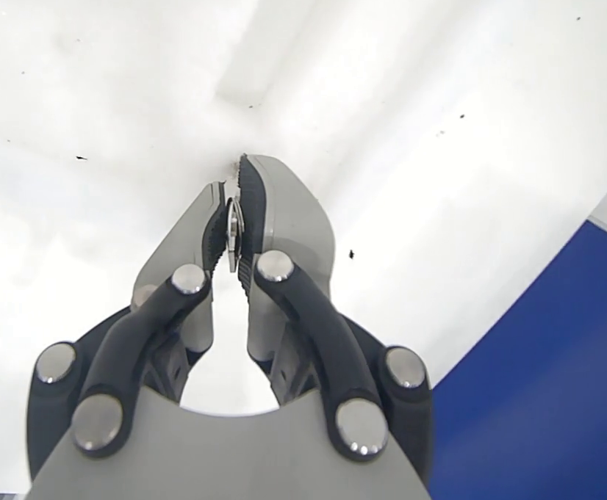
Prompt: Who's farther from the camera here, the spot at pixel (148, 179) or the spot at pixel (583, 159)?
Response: The spot at pixel (583, 159) sits farther back.

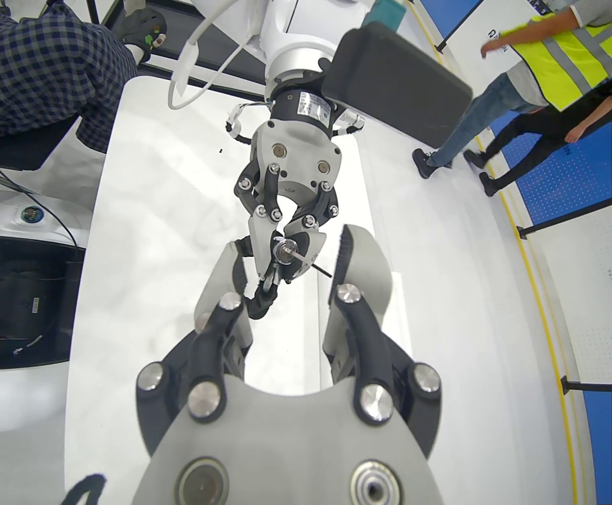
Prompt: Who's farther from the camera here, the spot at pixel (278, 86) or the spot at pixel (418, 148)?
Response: The spot at pixel (418, 148) sits farther back.

